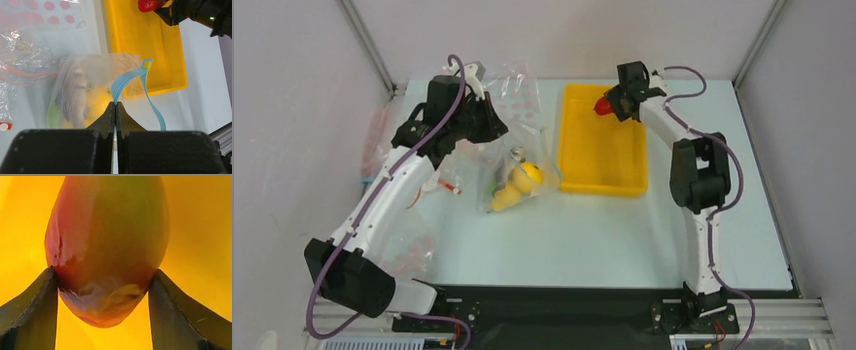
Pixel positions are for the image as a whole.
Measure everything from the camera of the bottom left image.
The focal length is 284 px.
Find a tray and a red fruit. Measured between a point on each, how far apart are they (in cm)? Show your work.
Tray: at (231, 213), depth ≈ 17.9 cm
Red fruit: at (108, 221), depth ≈ 11.3 cm
Difference across the image ≈ 8.1 cm
Depth difference = 17.9 - 11.3 = 6.6 cm
Straight-line distance = √(difference across the image² + depth difference²) = √(8.1² + 6.6²) = 10.4 cm
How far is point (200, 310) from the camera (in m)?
0.088
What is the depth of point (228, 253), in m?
0.186
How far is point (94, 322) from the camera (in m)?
0.141
